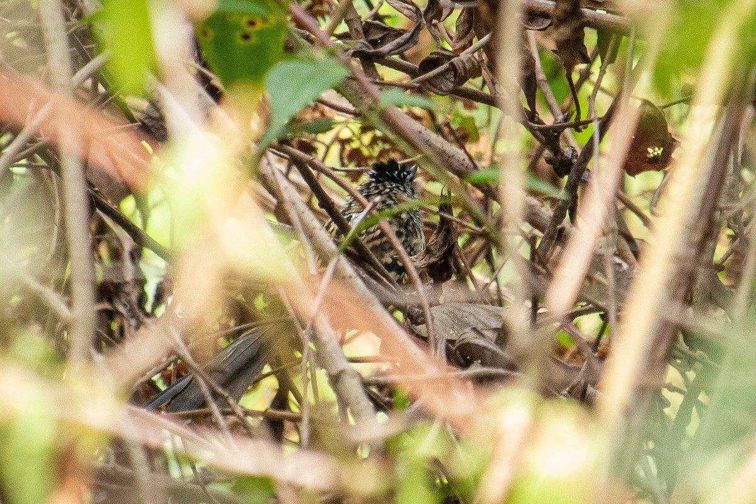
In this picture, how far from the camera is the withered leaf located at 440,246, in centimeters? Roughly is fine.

97 centimeters

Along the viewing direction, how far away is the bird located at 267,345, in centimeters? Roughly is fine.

91 centimeters

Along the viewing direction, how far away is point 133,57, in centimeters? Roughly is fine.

58 centimeters

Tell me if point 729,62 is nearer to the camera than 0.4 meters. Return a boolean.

false

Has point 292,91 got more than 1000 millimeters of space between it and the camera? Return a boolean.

false

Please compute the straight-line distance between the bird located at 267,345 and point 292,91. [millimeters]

364 millimeters

